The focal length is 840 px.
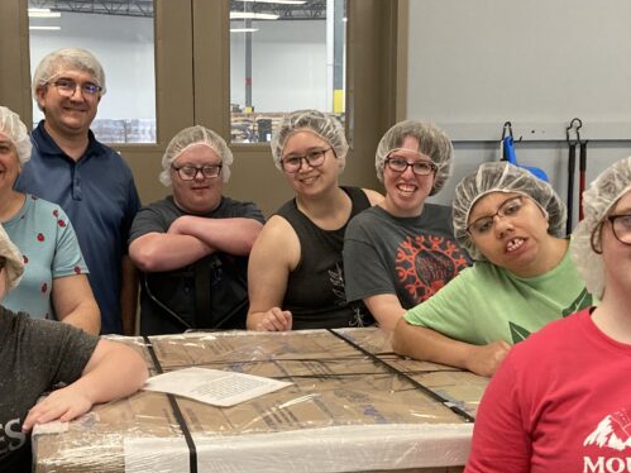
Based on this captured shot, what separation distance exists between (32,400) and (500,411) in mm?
900

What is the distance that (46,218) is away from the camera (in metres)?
2.23

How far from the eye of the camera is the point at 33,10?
3.62 m

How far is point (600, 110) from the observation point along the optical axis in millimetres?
4086

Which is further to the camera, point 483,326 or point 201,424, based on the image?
point 483,326

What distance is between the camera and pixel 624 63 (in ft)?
13.4

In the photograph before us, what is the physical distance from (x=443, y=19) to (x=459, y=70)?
0.24 metres

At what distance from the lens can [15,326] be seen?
171 centimetres

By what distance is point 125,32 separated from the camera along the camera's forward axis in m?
3.72

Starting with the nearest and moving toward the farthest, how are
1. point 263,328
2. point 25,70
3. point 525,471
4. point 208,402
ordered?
1. point 525,471
2. point 208,402
3. point 263,328
4. point 25,70

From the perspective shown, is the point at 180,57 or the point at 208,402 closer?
the point at 208,402

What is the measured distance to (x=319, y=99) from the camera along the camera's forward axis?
3.98 metres

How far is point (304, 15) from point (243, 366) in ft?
8.04

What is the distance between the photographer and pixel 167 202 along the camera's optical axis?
273 cm

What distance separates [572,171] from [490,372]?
2.50m

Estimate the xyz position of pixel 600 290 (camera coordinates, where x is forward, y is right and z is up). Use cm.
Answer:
(146, 48, -9)

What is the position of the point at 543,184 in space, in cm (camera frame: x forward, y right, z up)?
(185, 48, 11)

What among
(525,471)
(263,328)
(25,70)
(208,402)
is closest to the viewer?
(525,471)

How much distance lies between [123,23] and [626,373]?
303 cm

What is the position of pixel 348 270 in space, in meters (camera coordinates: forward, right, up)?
(2.18, 0.08, -0.09)

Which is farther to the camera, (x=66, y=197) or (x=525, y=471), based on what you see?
(x=66, y=197)

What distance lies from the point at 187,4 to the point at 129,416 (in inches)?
104

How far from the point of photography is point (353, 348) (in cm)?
203
